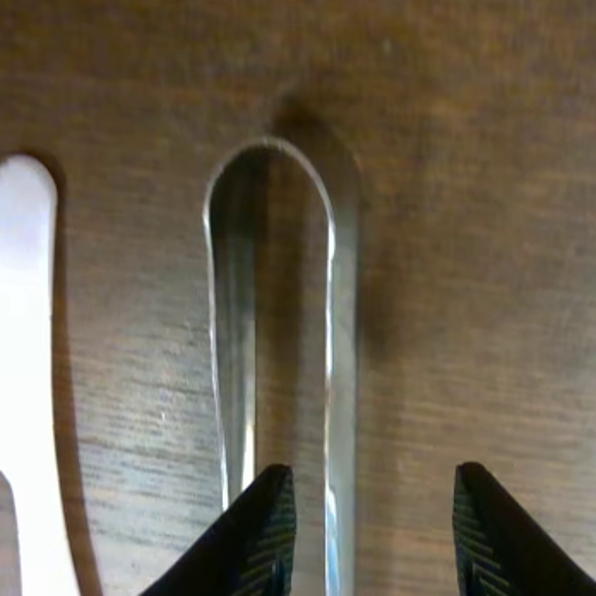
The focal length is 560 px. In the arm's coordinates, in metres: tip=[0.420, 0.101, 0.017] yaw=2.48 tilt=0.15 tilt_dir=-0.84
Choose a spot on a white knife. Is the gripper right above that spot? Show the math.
White knife: at (9, 345)
Going straight down, the gripper lands at: (393, 400)
Gap right in the image: about -0.086 m
Gap up in the image: about 0.008 m
Image right, in the arm's axes = (cos(yaw), sin(yaw)) = (cos(2.48), sin(2.48)) = (-0.789, 0.614)
Image up, in the arm's axes = (-sin(yaw), cos(yaw)) = (-0.614, -0.789)
Move = gap right * image right + gap up * image up = -0.086 * (-0.789, 0.614) + 0.008 * (-0.614, -0.789) = (0.063, -0.059) m
Goal = tip + move = (0.420, 0.101) + (0.063, -0.059) = (0.483, 0.042) m
Distance to move = sqrt(0.063^2 + (-0.059)^2) = 0.086 m
Lined up (within 0.02 m)? 0.086 >= 0.02, so no
